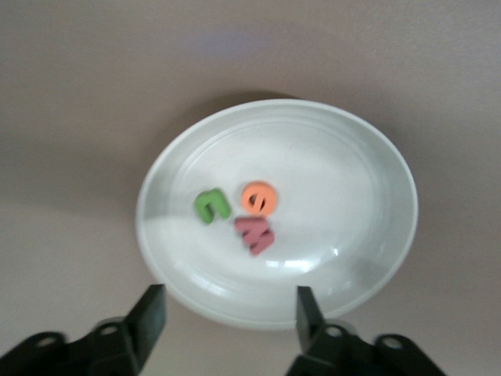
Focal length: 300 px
How much farther forward along the tool axis is the plate at [343, 219] than the fingertips, in metres?

0.077 meters.

How far should the hand move laterally to line up with the plate at [343, 219], in metres?

Right: 0.083 meters.

To get the plate at [343, 219] straight ahead of the gripper, up or down in its camera view?

Up.

